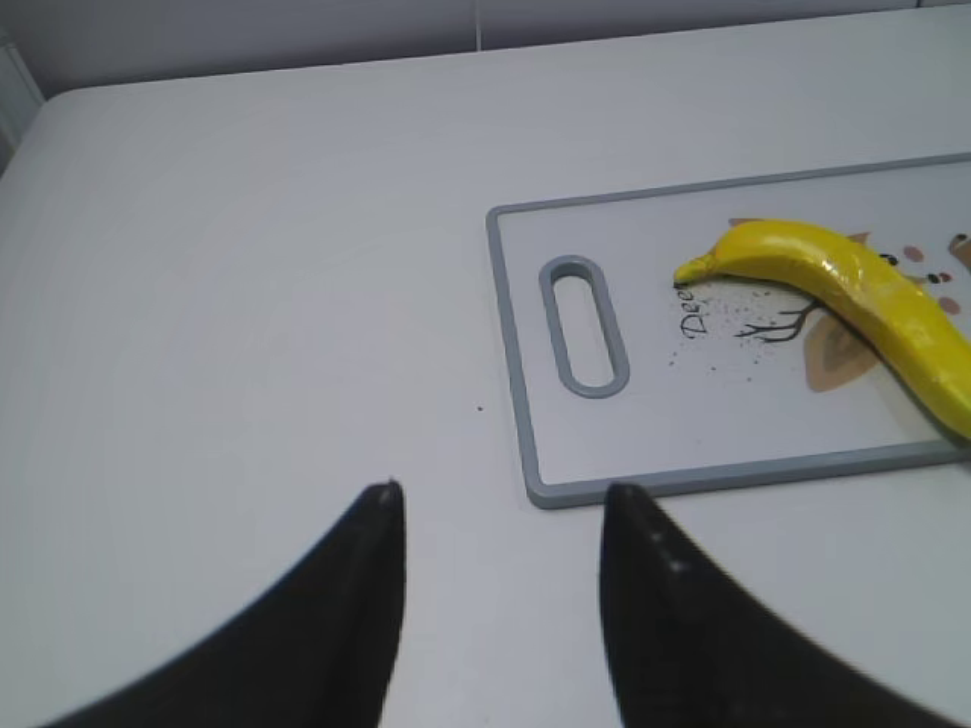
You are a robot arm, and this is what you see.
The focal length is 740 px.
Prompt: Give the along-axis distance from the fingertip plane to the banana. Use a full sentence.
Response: The fingertips would draw even with the banana after a forward move of 269 millimeters.

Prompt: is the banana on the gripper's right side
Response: yes

